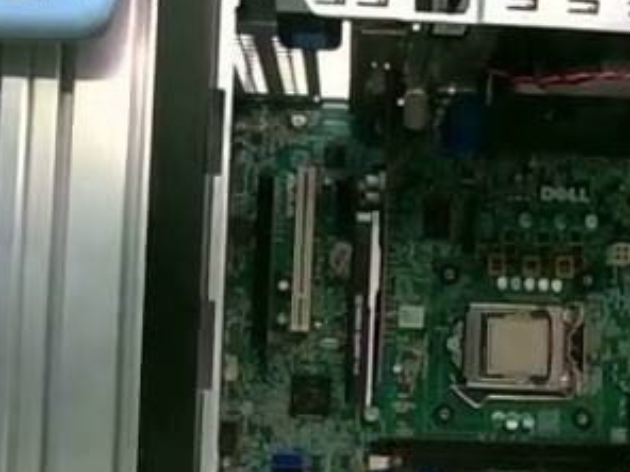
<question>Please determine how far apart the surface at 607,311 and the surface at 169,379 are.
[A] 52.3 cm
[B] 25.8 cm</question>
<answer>B</answer>
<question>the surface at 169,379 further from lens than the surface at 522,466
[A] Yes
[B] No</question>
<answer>B</answer>
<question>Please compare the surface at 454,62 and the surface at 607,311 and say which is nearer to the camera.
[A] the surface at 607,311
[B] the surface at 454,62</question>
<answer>B</answer>
